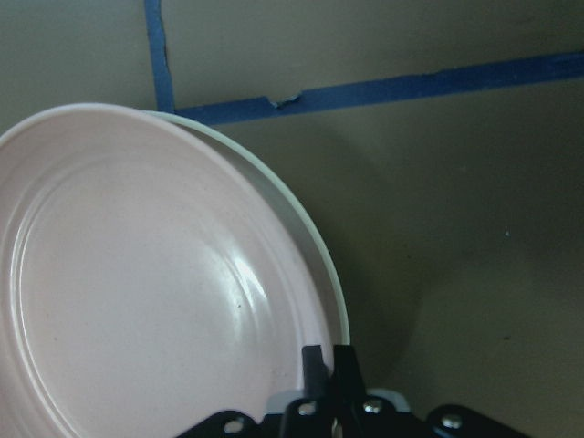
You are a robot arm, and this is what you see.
The spot at (410, 142) is how far from the camera? Tell me briefly.
It's roughly 179mm from the lens.
Determine whether the pink plate located at (156, 292) is positioned at a distance of less than 100mm from the camera. Answer yes or no.
No
What is the distance between the spot at (311, 120) and the pink plate located at (156, 292), measured point to point? Tell me briefly.
I'd say 110mm.
